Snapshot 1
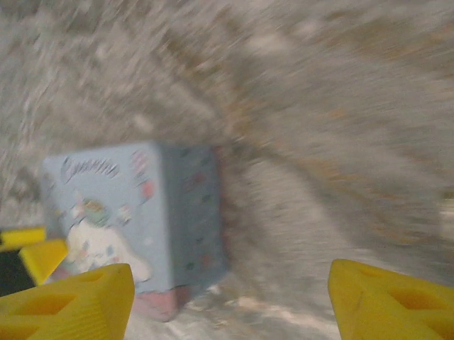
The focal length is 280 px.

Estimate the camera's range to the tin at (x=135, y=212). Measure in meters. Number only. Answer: 0.200
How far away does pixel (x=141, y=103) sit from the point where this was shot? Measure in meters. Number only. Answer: 0.297
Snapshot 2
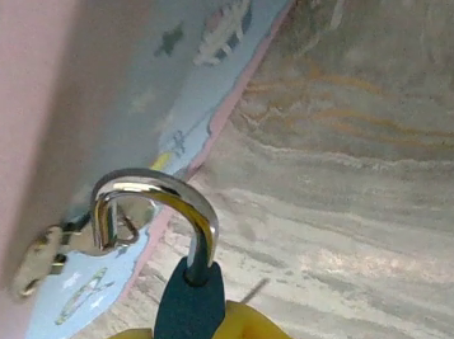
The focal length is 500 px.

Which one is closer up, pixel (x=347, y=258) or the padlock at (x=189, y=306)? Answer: padlock at (x=189, y=306)
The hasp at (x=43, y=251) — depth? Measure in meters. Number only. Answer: 0.096
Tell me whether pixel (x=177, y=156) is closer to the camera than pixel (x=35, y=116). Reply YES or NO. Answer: NO
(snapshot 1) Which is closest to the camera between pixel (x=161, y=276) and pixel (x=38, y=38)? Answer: pixel (x=161, y=276)
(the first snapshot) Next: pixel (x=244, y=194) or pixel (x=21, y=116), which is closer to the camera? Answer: pixel (x=244, y=194)
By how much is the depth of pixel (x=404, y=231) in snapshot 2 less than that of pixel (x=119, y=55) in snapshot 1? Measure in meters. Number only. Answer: 0.185
